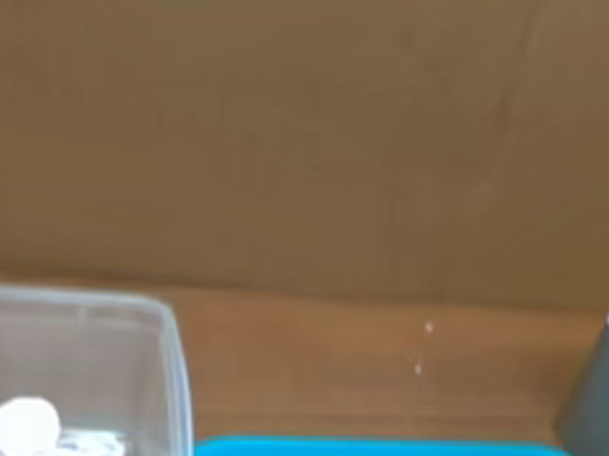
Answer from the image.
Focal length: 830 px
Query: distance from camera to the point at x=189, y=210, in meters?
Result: Close to 0.679 meters.
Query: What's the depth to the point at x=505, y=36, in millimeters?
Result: The depth is 652 millimeters.
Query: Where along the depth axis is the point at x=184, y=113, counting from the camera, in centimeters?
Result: The camera is 64.0 centimeters from the point at x=184, y=113.
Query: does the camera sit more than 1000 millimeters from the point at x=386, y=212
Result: No.
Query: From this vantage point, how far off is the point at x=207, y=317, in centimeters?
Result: Depth: 67.8 centimeters.
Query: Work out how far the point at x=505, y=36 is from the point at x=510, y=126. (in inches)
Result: Around 3.0 inches, point to point.
